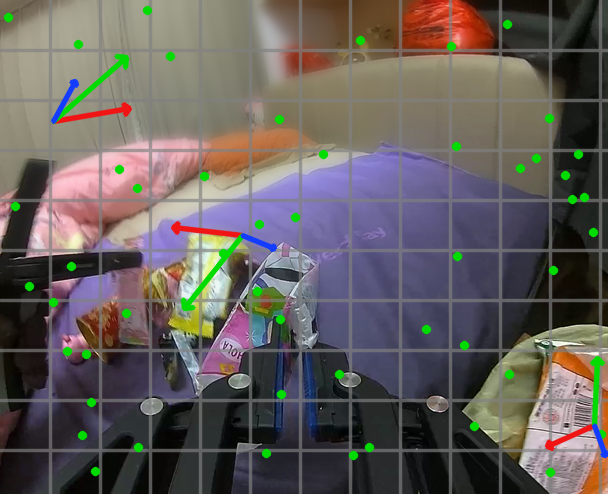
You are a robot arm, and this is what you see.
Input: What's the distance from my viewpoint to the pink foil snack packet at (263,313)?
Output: 0.139m
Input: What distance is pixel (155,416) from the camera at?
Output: 0.057m
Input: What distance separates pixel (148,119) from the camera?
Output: 1.715m
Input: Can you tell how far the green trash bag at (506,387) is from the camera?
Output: 0.155m
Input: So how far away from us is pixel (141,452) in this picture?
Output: 0.044m
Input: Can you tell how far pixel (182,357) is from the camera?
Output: 0.248m
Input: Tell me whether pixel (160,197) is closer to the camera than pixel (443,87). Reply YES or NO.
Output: NO
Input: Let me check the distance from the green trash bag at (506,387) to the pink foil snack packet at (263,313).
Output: 0.192m
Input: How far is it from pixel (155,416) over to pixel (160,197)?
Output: 0.883m
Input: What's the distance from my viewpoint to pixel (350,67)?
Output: 0.889m
